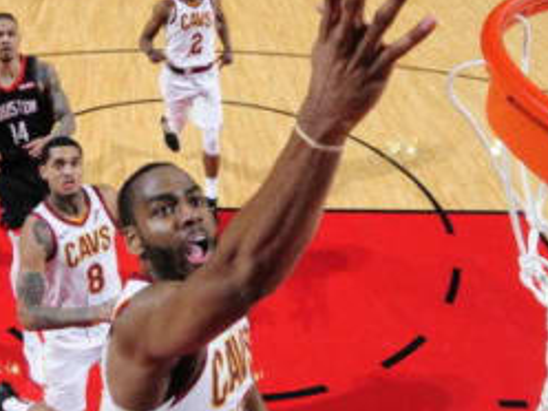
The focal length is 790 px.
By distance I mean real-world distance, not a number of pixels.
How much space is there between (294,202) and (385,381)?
3002mm

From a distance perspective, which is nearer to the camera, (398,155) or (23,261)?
(23,261)

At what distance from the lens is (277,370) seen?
4.11 m

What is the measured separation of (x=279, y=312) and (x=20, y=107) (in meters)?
1.81

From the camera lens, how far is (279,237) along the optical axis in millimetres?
1328

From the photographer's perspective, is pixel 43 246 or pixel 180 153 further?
pixel 180 153

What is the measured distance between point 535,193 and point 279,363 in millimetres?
1754

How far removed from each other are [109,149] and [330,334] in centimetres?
234

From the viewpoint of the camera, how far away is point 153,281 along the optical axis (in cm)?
187

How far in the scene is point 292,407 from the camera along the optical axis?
3.91 metres

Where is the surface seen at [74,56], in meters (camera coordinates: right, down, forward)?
(-1.92, -1.44, 7.36)

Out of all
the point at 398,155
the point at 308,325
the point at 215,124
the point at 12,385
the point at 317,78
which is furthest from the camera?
the point at 398,155

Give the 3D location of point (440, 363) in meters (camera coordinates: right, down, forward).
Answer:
(0.80, 0.78, 4.31)

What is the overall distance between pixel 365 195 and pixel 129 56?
9.90ft

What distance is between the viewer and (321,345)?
432 cm

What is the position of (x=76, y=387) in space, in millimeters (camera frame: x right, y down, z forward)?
(-838, 775, 3302)

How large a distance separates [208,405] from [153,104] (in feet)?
15.9

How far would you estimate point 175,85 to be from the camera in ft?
17.5

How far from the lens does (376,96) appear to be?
1267mm

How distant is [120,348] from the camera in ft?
5.56

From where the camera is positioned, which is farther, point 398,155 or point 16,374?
point 398,155

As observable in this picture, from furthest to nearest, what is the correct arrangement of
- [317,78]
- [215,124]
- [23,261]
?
[215,124] → [23,261] → [317,78]

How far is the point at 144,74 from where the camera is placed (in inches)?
281
